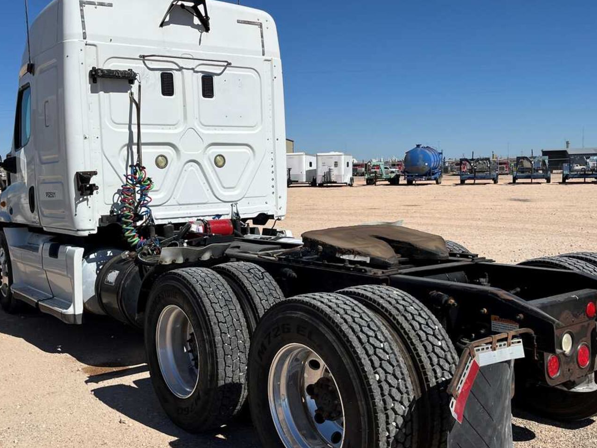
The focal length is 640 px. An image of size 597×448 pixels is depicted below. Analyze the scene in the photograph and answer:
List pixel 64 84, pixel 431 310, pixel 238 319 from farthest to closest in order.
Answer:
pixel 64 84 → pixel 238 319 → pixel 431 310

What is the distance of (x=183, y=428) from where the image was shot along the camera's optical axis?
13.8ft

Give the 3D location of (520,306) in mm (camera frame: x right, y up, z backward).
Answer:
(1018, -380, -2997)

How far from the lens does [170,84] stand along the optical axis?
6259 mm

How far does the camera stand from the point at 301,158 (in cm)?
5123

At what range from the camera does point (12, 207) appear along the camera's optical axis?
297 inches

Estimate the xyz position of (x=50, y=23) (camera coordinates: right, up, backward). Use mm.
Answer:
(-2377, 1926, -5982)

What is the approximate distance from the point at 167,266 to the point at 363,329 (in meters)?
2.38

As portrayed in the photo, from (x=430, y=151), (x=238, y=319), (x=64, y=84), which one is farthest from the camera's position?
(x=430, y=151)

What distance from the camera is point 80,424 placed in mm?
4325

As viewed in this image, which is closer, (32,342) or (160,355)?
(160,355)

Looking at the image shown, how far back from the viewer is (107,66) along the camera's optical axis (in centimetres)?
587

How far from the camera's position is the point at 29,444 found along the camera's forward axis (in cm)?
398

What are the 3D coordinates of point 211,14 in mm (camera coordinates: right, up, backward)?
(-899, 2150, -6488)

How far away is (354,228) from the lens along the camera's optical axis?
4.48m

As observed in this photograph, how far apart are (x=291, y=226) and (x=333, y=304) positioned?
603 inches

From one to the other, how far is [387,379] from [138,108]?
4109 mm

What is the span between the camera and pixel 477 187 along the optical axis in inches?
1590

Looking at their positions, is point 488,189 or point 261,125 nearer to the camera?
point 261,125

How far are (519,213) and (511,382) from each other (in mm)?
18284

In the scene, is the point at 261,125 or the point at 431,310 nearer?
the point at 431,310

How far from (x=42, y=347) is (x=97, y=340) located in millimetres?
559

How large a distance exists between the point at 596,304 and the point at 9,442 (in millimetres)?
3616
